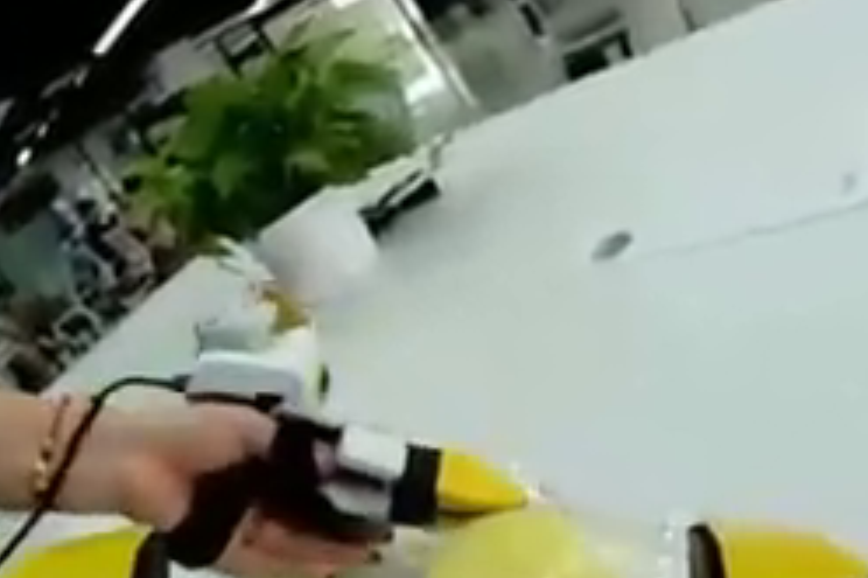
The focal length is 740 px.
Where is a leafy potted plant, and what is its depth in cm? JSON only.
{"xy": [271, 138], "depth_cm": 87.8}
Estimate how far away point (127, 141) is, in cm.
601.7
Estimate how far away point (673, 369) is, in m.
0.42
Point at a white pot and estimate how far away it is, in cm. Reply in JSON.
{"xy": [320, 250], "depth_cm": 92.3}
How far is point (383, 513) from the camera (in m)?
0.35
